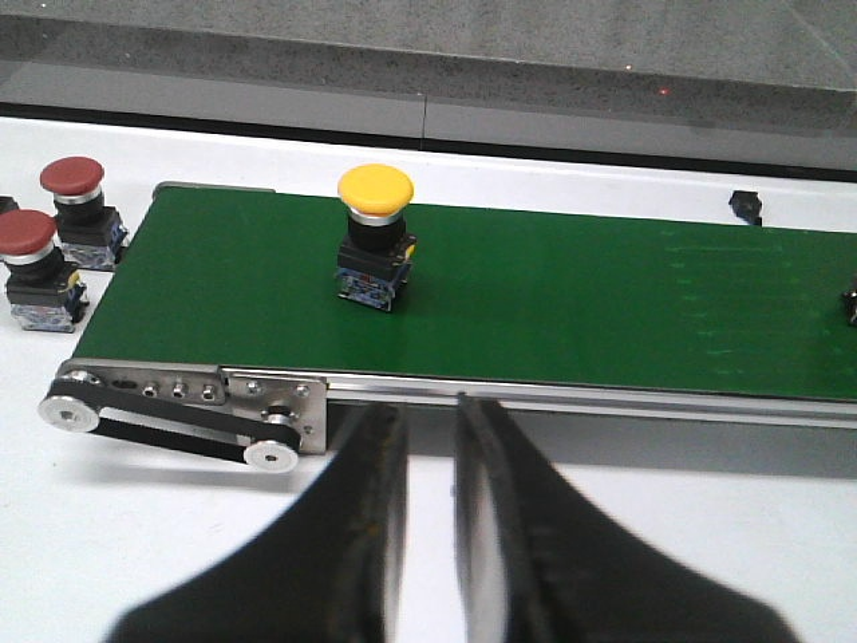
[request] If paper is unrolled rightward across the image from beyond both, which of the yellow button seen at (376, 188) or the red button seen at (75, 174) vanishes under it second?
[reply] The yellow button.
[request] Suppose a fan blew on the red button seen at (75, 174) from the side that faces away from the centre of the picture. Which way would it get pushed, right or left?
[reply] Right.
